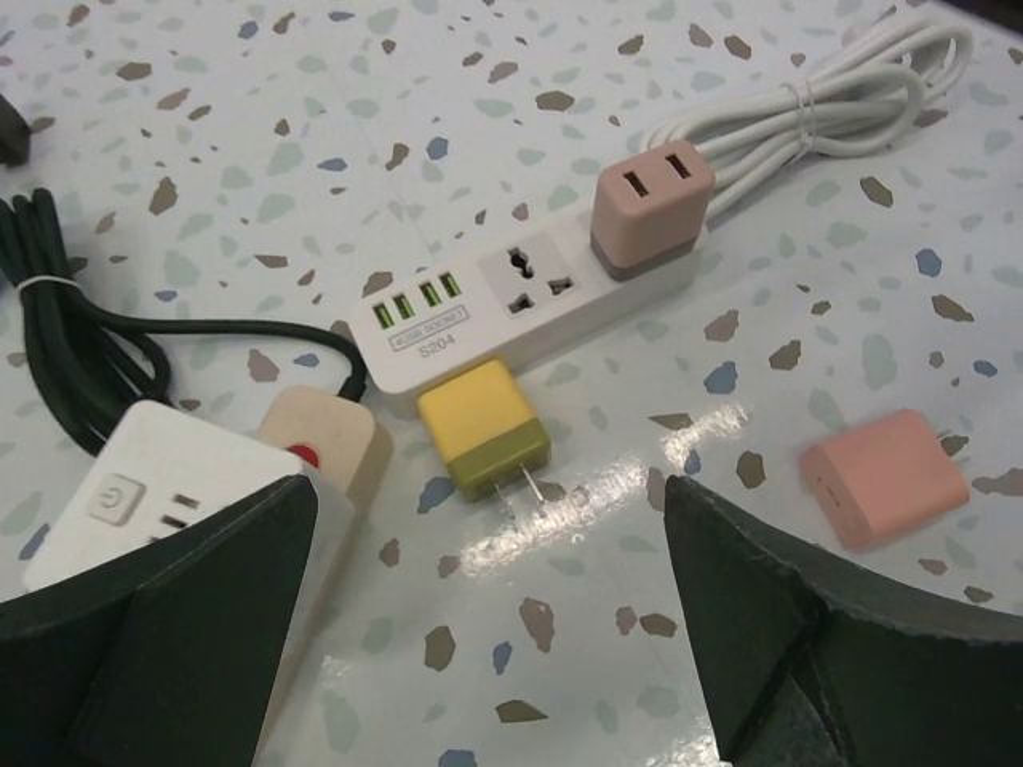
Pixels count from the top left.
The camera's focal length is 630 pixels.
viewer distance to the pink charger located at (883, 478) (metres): 0.230
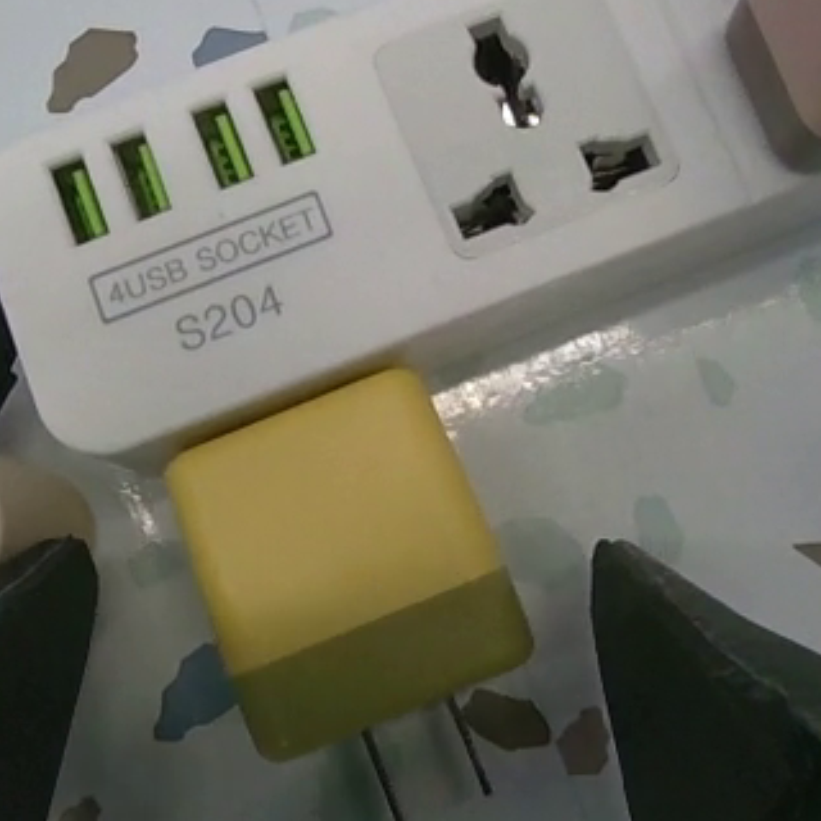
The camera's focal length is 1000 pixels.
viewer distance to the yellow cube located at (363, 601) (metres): 0.134
